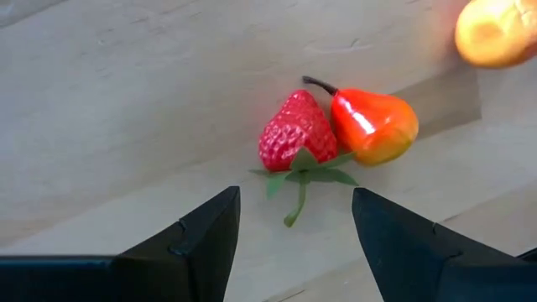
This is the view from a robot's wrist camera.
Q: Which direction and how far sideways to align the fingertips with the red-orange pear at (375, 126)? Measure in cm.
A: right 3.0
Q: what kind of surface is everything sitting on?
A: a pale, wood-look surface
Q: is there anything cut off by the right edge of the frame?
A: yes, a yellow-orange object
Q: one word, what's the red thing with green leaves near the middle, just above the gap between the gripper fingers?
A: strawberry
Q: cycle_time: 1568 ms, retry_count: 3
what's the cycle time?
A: The cycle time is 1568 ms.
